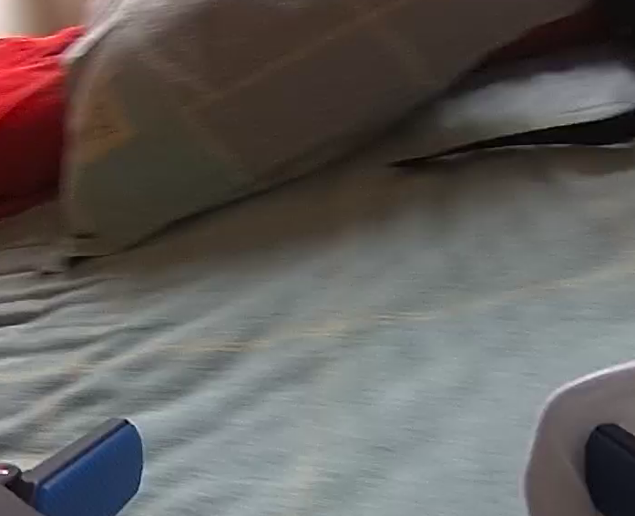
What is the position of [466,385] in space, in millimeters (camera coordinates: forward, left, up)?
(271, -61, -52)

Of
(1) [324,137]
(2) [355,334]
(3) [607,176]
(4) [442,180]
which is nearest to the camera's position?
(2) [355,334]

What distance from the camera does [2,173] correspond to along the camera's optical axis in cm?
67.8

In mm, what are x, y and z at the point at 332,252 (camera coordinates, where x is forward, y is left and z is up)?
(403, -9, 3)

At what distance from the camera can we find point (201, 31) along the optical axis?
1.756 feet

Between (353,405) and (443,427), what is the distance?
44 millimetres

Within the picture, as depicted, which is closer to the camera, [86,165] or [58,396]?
[58,396]

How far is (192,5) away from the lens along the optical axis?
1.827 feet

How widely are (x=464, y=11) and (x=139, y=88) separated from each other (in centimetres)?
26.4

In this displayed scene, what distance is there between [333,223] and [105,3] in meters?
0.493

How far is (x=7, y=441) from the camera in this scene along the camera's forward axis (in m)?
0.336

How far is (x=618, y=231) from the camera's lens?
326 mm

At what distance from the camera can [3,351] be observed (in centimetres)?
42.7

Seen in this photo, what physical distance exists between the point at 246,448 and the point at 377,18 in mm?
344

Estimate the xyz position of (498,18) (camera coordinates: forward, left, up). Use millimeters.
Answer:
(482, -136, 183)

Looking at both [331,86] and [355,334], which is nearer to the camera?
[355,334]

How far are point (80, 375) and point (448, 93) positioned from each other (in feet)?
1.184

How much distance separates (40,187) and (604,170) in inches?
22.00

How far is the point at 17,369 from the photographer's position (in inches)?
15.75

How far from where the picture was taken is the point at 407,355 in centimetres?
30.1

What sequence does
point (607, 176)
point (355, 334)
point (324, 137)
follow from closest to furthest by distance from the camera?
1. point (355, 334)
2. point (607, 176)
3. point (324, 137)

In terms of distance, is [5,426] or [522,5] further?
[522,5]

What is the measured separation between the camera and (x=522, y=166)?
0.417m
